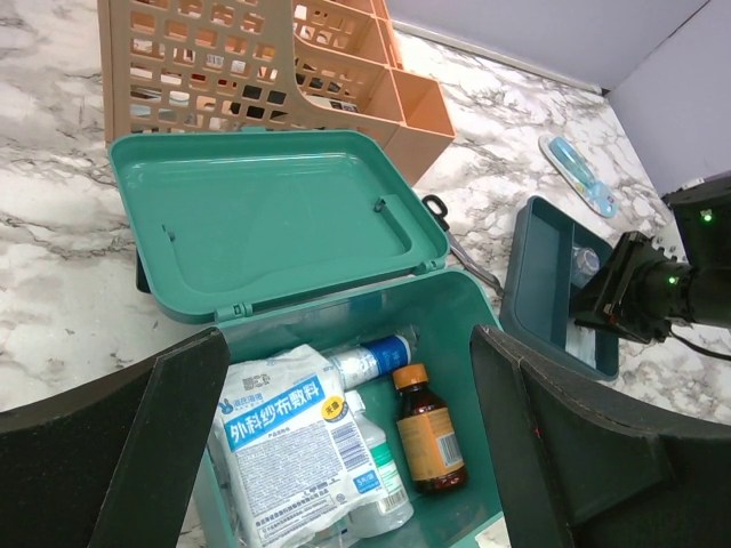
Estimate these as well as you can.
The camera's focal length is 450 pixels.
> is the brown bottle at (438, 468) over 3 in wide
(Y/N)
N.
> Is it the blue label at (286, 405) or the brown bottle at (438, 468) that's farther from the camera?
The brown bottle.
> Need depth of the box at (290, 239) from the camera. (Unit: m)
About 0.325 m.
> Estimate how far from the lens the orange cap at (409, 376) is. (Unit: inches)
About 14.8 in.
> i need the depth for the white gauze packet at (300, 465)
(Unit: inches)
About 10.6 in.
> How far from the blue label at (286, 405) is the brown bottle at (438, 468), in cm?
About 13.7 cm.
